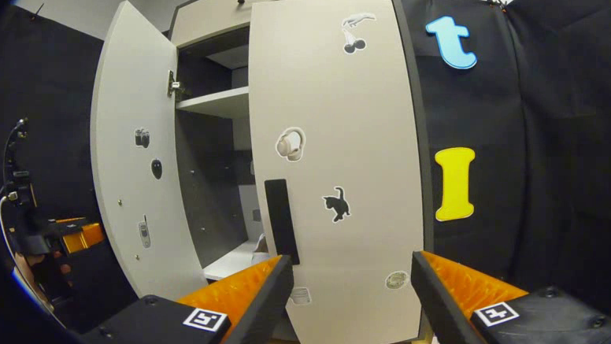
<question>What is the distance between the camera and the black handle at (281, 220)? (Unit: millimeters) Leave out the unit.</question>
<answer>390</answer>
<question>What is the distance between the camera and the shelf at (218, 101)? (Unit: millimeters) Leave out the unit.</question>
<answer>511</answer>
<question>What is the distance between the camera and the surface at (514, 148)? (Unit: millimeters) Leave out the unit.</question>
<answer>802</answer>
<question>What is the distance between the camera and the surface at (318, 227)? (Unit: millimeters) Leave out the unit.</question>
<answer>403</answer>
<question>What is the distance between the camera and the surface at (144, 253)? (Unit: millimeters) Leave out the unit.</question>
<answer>377</answer>
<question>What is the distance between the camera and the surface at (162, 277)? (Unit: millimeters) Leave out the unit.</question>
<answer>405</answer>
